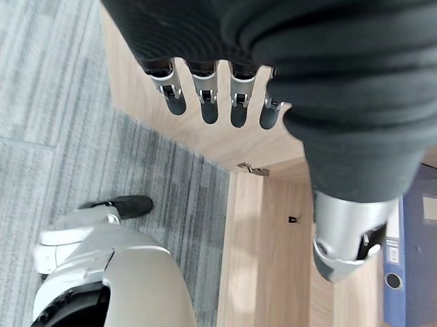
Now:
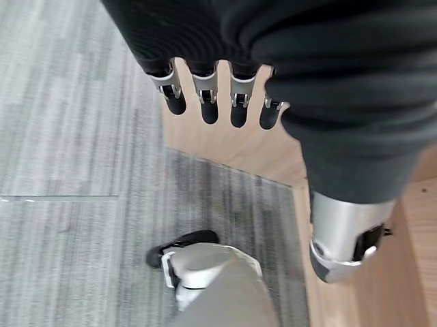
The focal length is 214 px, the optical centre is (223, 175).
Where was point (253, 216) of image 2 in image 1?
[190, 190]
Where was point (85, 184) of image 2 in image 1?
[19, 128]
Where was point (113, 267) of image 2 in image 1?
[41, 215]
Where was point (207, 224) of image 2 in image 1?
[144, 190]
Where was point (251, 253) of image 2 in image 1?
[182, 221]
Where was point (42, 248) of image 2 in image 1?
out of view
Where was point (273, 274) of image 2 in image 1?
[197, 240]
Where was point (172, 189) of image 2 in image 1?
[114, 150]
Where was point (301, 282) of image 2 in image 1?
[219, 249]
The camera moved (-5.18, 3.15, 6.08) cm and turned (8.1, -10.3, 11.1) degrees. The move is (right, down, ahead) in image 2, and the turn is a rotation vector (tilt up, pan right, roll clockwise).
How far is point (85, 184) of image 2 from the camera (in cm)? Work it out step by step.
Same point in image 1: (19, 128)
Lens distortion: small
With the camera's turn undone = (19, 128) rotated by (-8.1, 10.3, -11.1) degrees = (82, 194)
Disparity in y = 194 - 184 = 10 px
Pixels from centre = 194 - 175 = 19 px
Depth = (focal length * move down - pixels from centre * move ahead) / disparity = (214 * 3.15 - 19 * 6.08) / 10 = (674.1 - 115.52) / 10 = 558.58 / 10 = 55.9 cm
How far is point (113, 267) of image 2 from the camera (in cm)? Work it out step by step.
Same point in image 1: (41, 215)
Lens distortion: small
With the camera's turn undone = (41, 215) rotated by (-8.1, 10.3, -11.1) degrees = (105, 269)
Disparity in x = 105 - 113 = -8 px, too small to triangulate
Estimated depth ≈ 52.4 cm
